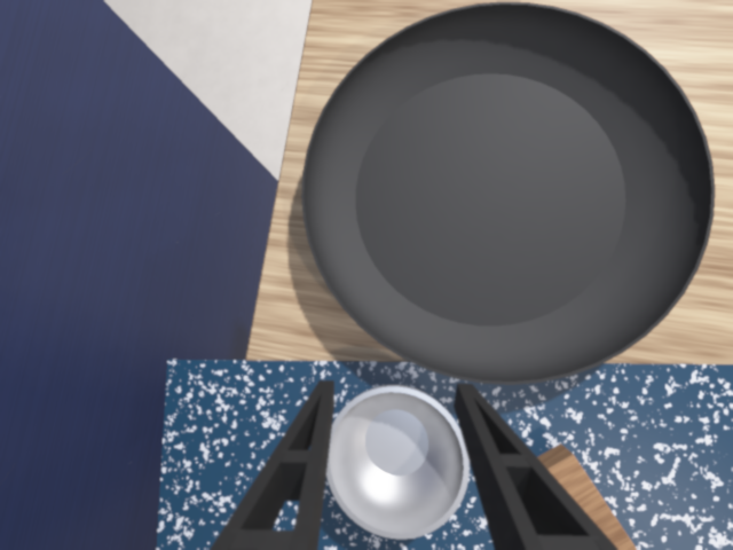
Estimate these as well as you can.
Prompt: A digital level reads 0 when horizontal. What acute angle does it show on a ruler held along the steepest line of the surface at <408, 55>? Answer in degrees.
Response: 37

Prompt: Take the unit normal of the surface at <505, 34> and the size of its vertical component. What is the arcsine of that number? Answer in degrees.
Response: 55

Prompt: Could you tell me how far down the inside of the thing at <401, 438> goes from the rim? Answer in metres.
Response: 0.029

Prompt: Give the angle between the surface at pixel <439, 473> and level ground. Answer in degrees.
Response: 44

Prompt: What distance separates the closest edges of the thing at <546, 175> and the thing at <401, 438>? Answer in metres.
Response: 0.014

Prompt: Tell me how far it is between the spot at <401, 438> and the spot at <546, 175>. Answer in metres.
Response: 0.215

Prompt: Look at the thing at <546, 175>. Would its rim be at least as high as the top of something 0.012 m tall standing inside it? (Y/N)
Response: Y.

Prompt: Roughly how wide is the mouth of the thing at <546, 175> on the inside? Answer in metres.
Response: 0.257

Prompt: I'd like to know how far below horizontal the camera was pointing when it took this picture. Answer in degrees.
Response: 81

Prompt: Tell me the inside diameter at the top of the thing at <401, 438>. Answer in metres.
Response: 0.082

